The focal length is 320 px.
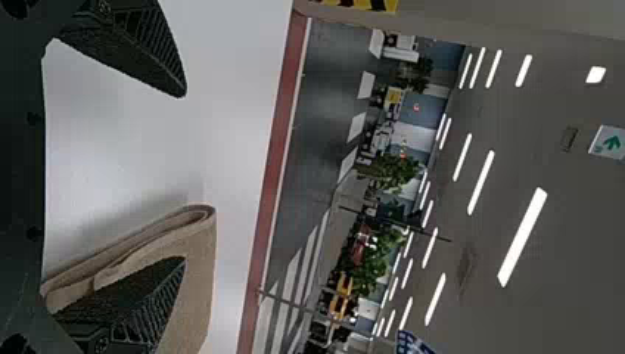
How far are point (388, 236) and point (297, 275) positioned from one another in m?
8.059

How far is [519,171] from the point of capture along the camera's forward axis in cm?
440.2

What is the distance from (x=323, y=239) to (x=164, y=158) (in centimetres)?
669.0

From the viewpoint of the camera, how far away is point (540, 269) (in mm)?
3170

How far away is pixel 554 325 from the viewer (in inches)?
106.83

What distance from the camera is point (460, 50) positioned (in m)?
12.311

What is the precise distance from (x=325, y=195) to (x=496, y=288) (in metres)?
3.049

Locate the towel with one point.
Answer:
(195,294)

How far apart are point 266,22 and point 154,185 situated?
25.7 cm

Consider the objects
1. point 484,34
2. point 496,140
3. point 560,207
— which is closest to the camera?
point 484,34

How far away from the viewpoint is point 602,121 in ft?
9.405

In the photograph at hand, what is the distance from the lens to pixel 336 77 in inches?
173.74

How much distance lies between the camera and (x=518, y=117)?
5.063 metres

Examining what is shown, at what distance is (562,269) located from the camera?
111.24 inches

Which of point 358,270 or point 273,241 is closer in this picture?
point 273,241

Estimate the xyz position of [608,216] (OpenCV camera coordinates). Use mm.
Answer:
(2303, 315, 2465)

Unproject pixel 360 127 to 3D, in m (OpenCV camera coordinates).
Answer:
(1.171, -1.178, 7.831)

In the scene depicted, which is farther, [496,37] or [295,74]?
[295,74]
